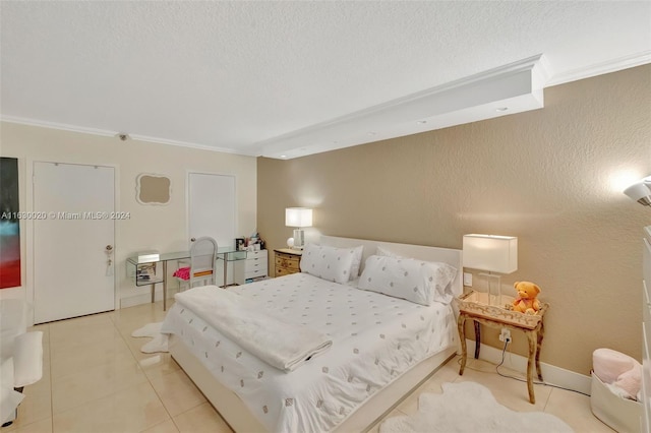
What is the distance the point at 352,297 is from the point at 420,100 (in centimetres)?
200

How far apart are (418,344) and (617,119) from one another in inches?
88.9

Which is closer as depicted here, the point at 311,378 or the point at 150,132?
the point at 311,378

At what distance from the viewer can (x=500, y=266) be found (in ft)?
7.93

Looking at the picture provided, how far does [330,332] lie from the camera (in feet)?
6.92

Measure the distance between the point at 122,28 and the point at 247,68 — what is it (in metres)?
0.79

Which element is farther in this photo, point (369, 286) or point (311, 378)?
point (369, 286)

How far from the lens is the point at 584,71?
7.48 feet

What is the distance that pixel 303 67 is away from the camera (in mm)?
2230

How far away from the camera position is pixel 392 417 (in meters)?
2.09

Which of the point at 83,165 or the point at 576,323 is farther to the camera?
the point at 83,165

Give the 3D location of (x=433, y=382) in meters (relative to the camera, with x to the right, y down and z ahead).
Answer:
(0.92, 1.41, 2.51)

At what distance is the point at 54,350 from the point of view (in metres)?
3.05

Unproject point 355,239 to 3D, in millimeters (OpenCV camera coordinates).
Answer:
(404, 308, 3979)

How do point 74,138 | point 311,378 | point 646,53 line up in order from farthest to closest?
point 74,138
point 646,53
point 311,378

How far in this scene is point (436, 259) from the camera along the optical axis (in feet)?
10.1

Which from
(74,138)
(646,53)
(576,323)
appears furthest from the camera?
(74,138)

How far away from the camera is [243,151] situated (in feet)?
18.0

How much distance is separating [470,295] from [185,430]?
2572 millimetres

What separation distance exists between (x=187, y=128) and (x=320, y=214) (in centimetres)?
220

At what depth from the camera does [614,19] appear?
169 cm

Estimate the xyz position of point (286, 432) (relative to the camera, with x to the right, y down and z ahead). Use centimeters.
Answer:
(-19, 104, 142)

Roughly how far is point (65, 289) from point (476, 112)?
5.21 meters
